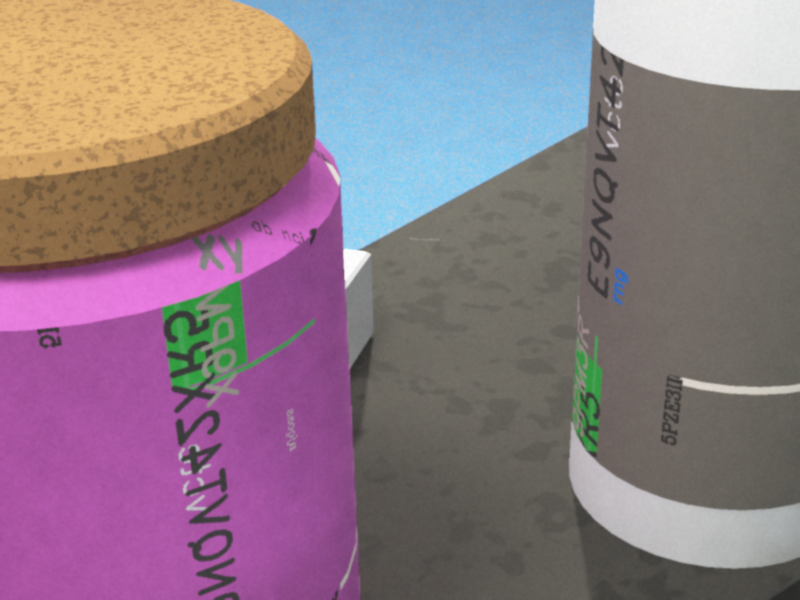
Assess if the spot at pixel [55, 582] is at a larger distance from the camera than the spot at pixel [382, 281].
No
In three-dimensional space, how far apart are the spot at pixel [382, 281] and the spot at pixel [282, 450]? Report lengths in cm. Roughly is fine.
19 cm
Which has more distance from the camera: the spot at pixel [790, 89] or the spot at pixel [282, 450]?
The spot at pixel [790, 89]
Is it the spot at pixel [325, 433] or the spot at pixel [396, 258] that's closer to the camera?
The spot at pixel [325, 433]
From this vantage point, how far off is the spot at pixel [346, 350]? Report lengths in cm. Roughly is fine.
19 cm
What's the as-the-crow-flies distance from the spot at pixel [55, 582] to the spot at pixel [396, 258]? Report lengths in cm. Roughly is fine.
22 cm
